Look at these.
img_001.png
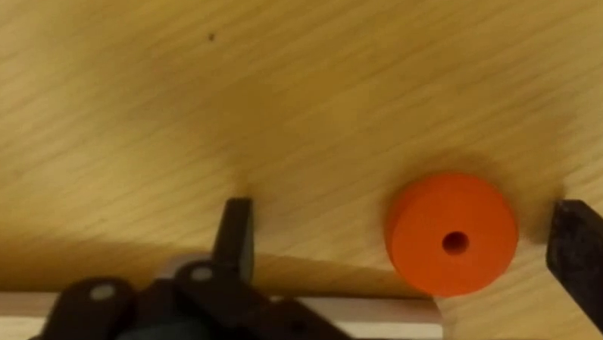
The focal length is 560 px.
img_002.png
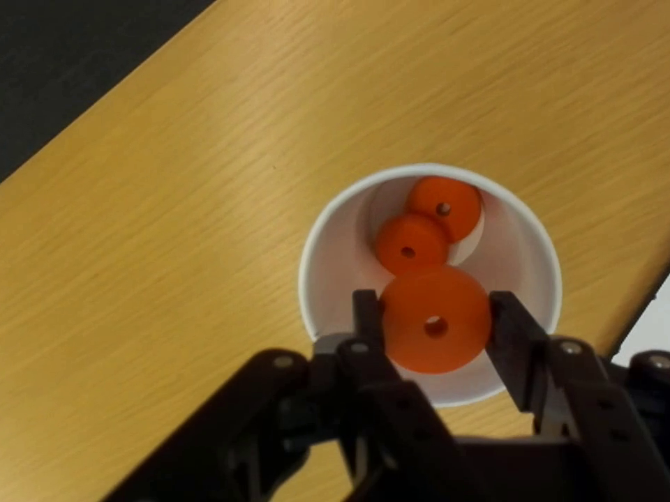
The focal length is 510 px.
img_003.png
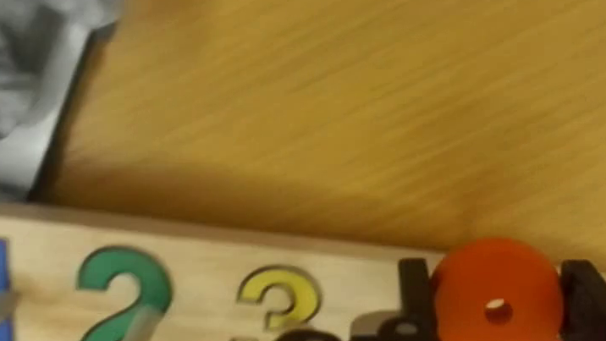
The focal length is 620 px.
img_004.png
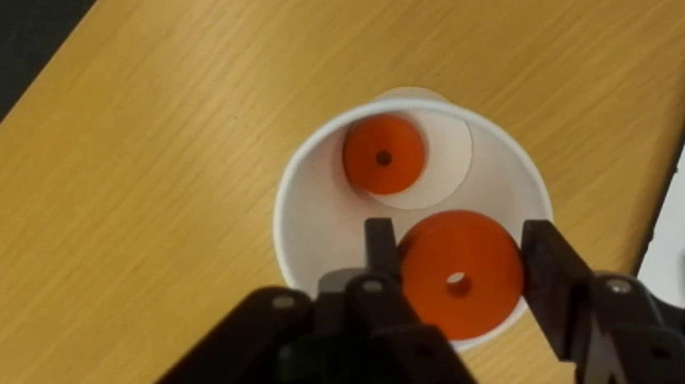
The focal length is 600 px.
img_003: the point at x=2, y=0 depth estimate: 17.3 cm
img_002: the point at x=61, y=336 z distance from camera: 34.4 cm
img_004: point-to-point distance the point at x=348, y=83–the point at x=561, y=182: 11.4 cm
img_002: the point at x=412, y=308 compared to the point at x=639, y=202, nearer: The point at x=412, y=308
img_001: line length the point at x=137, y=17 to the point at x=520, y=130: 10.8 cm
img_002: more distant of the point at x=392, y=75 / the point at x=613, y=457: The point at x=392, y=75
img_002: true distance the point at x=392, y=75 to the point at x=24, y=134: 151.0 cm
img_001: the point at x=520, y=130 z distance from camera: 15.5 cm
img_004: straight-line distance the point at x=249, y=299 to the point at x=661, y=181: 23.8 cm
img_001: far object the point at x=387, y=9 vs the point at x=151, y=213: The point at x=151, y=213
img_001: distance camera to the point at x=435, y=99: 15.1 cm
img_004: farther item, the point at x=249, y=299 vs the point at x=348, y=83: The point at x=348, y=83
